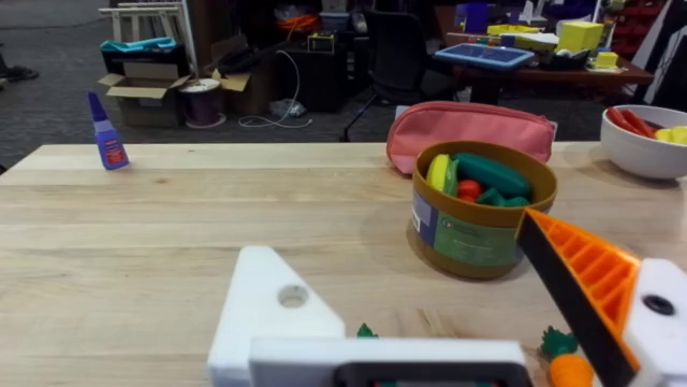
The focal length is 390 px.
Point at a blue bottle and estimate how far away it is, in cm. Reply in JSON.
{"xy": [107, 135], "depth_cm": 56.8}
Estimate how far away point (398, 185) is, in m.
0.56
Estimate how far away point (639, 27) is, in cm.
347.8
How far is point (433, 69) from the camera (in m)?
2.10
